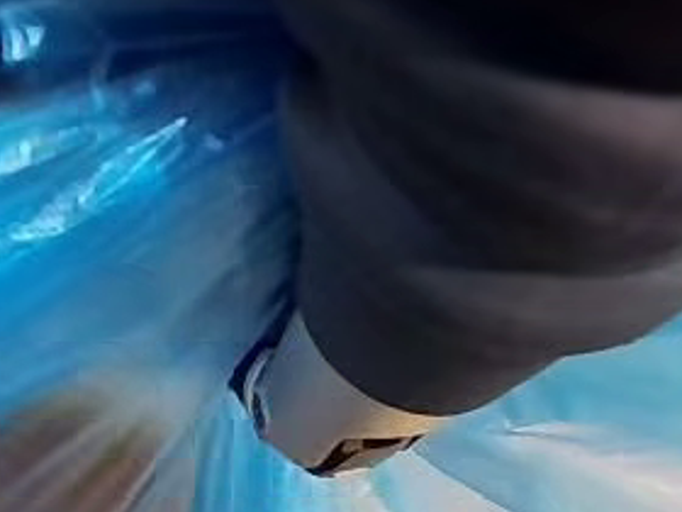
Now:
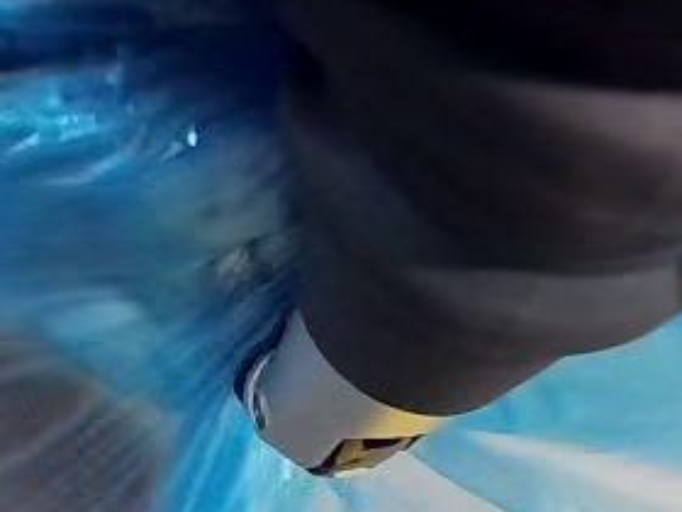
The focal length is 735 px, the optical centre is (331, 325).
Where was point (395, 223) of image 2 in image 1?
on the gripper
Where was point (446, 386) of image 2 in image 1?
on the gripper
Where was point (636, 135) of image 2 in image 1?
on the gripper
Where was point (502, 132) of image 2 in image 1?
on the gripper
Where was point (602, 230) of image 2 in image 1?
on the gripper
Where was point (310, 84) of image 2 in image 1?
on the gripper
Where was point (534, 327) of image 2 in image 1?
on the gripper
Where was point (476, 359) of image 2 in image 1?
on the gripper
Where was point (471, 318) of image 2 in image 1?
on the gripper
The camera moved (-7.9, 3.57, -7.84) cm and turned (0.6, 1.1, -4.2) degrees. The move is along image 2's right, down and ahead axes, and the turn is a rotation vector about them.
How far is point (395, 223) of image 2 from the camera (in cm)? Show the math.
In image 1: it moves with the camera, so can't triangulate
Depth by eye ≈ 7.8 cm
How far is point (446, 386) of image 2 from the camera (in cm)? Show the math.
In image 1: it moves with the camera, so can't triangulate
Depth by eye ≈ 9.4 cm
